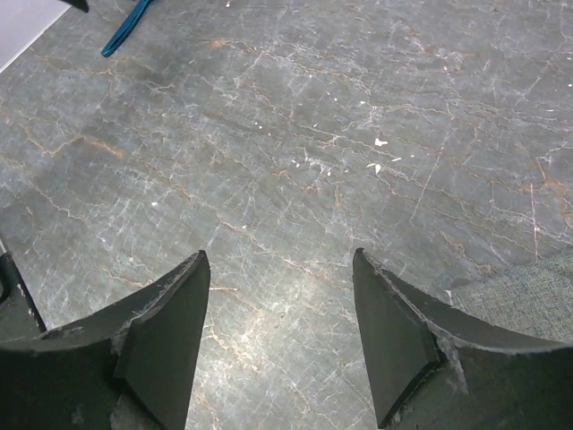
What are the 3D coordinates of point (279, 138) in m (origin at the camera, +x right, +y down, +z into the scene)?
(-0.006, -0.074, 0.373)

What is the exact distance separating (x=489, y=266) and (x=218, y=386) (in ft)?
0.75

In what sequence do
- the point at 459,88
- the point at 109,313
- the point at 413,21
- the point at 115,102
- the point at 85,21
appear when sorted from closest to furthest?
the point at 109,313
the point at 459,88
the point at 413,21
the point at 115,102
the point at 85,21

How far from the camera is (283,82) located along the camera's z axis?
39.5 cm

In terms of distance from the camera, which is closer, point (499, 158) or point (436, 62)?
point (499, 158)

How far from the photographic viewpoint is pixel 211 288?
0.34m

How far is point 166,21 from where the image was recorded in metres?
0.48

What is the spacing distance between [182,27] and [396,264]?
38.0 cm

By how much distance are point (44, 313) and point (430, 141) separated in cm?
40.4

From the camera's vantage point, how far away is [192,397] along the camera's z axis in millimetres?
313

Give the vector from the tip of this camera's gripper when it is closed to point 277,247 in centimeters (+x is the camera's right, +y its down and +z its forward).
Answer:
(-0.5, 1.1, 18.7)

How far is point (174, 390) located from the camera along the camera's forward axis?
10.2 centimetres

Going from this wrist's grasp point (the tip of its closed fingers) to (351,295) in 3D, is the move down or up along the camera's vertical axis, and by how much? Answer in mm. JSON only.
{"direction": "down", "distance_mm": 46}

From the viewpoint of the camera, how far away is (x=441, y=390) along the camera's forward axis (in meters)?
0.07

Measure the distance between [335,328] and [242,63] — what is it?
29.3 cm

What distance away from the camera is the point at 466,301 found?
0.27 m

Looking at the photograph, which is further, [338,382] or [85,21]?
[85,21]

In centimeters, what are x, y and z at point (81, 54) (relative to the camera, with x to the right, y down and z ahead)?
(-27.2, -21.4, 51.0)

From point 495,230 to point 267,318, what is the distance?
19.0 cm

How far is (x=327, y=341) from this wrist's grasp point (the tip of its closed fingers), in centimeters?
17.2

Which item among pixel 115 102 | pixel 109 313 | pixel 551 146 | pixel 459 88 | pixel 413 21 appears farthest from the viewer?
pixel 115 102

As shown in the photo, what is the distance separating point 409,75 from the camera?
35.6 cm

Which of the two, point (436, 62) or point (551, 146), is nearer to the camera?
point (551, 146)

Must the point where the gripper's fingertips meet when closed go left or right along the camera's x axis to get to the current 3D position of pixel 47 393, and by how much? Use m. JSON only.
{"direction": "left", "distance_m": 0.031}

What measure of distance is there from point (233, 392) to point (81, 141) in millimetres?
337

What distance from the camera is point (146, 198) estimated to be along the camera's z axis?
396 millimetres

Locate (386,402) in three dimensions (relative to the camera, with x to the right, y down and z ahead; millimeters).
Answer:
(27, 50, 103)
